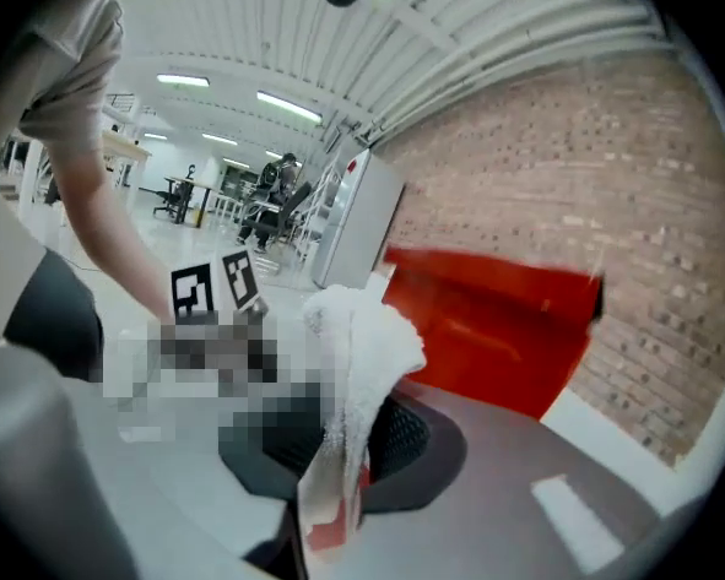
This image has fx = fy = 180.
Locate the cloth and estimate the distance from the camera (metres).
(360, 342), 0.09 m
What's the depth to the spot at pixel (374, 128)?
2.43 m
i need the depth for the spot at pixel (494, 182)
1.04 m
